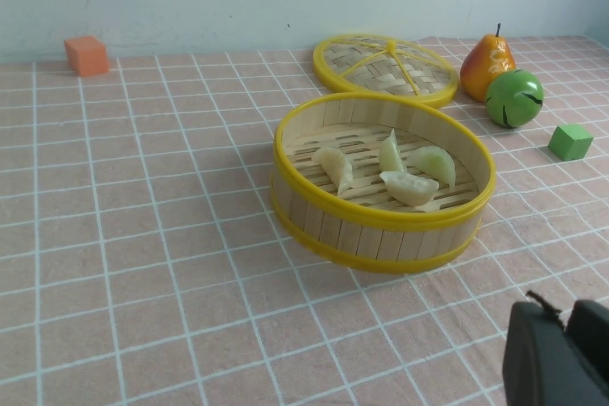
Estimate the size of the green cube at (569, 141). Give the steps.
True size ≈ 5.1 cm
Edges: (561, 159), (579, 124)
Size in the image = √((579 − 561)² + (159 − 124)²) = 39 px
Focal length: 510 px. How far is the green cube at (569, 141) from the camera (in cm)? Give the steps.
Distance from the camera = focal length × true size ÷ size in the image = 510 × 5.1 ÷ 39 = 66.7 cm
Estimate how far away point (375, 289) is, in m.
0.454
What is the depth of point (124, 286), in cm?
40.5
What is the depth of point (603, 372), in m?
0.093
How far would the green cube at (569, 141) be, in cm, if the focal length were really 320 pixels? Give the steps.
Distance from the camera = focal length × true size ÷ size in the image = 320 × 5.1 ÷ 39 = 41.8 cm
